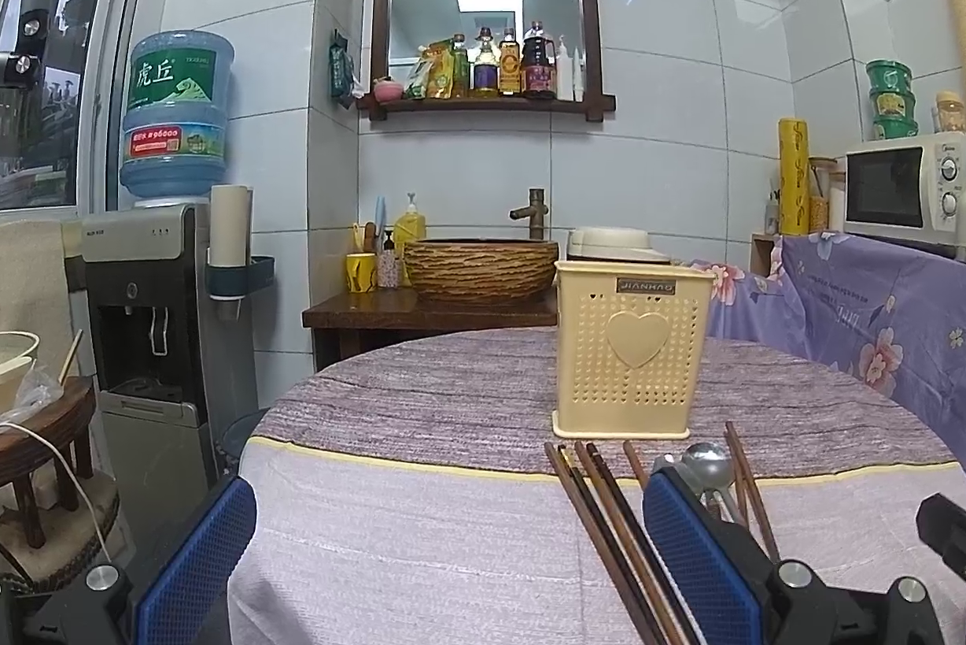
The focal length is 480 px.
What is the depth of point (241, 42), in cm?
99.2
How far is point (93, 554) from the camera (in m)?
0.39
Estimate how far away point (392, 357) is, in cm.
68.1
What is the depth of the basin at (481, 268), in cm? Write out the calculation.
Physical size ≈ 14.2 cm
Opposite edges: (480, 239), (480, 303)
Apparent size = 303 - 239 = 64 px
Depth = focal length · physical size / apparent size = 480 · 14.2 / 64 = 106.5 cm
